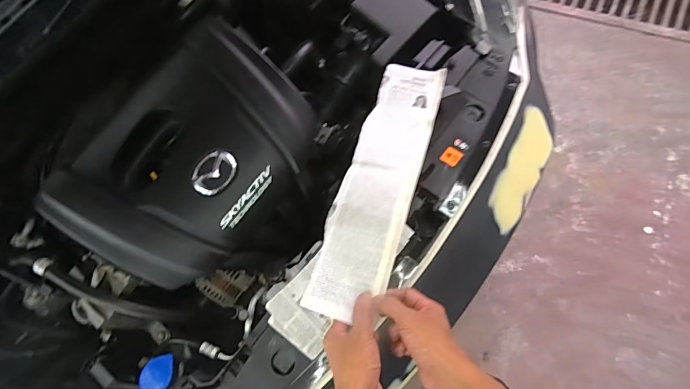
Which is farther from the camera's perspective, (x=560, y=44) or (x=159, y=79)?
(x=560, y=44)

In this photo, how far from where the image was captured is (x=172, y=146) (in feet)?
2.54

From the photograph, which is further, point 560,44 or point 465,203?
point 560,44

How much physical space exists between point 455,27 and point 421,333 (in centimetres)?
69.1

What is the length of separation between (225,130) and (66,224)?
336 mm

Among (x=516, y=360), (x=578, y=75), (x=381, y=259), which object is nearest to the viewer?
(x=381, y=259)

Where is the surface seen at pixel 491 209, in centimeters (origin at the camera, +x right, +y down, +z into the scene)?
(27.3, 2.8, 71.4)

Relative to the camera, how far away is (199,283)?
35.31 inches

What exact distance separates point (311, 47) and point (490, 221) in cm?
52.4

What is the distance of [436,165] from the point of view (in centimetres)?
74.7

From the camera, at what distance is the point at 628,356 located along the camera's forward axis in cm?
117.1

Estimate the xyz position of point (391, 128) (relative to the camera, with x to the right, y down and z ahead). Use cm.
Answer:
(8.7, -12.5, 72.1)

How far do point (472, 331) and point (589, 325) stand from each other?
34.9cm

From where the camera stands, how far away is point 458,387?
418mm

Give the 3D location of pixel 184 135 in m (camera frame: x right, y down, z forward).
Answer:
(-0.325, -0.119, 0.780)

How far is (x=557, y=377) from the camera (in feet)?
3.71

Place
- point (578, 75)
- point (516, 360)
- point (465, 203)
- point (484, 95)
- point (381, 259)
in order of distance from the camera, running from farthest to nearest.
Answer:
point (578, 75) → point (516, 360) → point (484, 95) → point (465, 203) → point (381, 259)

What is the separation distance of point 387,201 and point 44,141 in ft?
2.64

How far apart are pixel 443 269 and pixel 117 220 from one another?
0.60 meters

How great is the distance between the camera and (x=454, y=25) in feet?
2.83

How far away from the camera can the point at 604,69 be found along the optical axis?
156.1 centimetres

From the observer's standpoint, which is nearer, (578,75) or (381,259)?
(381,259)

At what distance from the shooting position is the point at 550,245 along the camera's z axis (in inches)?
52.42
